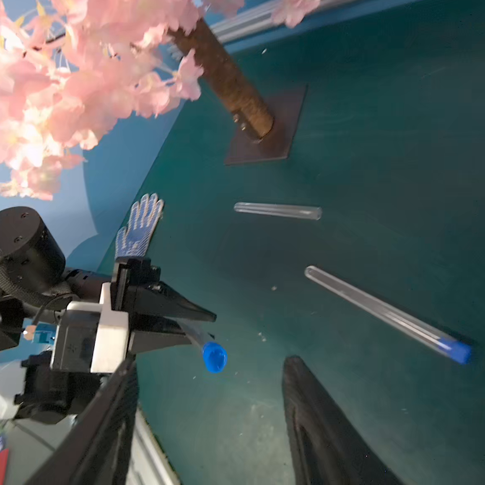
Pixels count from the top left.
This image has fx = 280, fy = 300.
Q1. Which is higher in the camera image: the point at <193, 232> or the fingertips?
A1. the point at <193, 232>

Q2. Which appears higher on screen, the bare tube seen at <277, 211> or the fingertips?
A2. the bare tube seen at <277, 211>

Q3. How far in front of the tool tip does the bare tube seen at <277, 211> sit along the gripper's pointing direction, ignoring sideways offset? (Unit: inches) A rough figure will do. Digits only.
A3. 13

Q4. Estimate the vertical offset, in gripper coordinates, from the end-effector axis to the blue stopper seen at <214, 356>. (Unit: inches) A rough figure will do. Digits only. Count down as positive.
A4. +3

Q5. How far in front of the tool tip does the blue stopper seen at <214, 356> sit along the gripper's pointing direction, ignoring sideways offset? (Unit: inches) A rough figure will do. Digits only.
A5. 3

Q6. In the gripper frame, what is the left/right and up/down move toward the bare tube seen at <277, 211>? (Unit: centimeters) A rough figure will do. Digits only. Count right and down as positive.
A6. [+11, +10]

